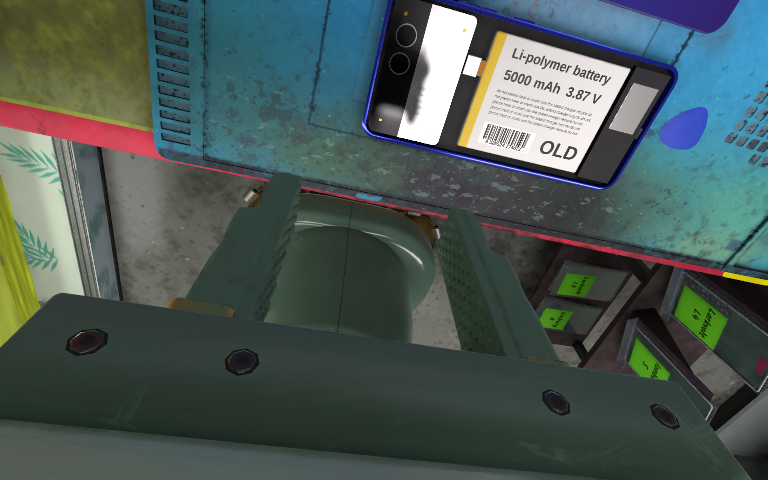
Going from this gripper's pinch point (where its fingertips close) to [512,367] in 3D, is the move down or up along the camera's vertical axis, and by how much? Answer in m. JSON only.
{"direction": "down", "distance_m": 0.033}

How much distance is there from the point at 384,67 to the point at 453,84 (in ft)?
0.127

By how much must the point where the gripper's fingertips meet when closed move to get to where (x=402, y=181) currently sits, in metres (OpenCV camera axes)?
(0.016, -0.027, 0.098)

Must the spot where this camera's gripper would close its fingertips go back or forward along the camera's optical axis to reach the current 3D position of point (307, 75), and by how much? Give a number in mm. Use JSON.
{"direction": "forward", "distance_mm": 62}

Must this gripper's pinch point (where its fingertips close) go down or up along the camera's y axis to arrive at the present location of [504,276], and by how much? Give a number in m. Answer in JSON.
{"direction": "down", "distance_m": 0.021}

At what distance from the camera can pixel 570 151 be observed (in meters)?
0.236

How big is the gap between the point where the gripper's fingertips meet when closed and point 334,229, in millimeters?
687

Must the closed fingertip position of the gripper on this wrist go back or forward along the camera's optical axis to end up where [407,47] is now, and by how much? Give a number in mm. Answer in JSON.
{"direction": "forward", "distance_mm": 51}

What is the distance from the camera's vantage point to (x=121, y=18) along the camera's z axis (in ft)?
0.657

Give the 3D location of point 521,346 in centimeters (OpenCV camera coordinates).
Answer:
(3.2, 2.5, 9.2)

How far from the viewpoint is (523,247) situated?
3.951 feet

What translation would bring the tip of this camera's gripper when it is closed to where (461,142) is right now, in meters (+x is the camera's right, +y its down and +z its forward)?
(0.050, -0.047, 0.079)

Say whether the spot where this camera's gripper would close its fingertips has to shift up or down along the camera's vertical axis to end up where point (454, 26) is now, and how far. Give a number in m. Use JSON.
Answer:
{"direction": "up", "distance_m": 0.098}

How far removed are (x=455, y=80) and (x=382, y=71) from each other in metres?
0.040

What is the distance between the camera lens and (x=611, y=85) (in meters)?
0.216

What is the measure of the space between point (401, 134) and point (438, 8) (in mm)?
65

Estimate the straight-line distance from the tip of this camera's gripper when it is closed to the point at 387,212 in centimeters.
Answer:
76.1

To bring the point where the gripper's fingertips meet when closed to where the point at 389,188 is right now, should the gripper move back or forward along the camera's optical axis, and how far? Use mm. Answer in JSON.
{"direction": "forward", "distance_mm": 100}

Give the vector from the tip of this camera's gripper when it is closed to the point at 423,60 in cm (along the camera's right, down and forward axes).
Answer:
(2.5, -8.4, 5.4)

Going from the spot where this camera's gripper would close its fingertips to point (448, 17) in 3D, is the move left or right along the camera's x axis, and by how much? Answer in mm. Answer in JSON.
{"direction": "right", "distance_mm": 37}
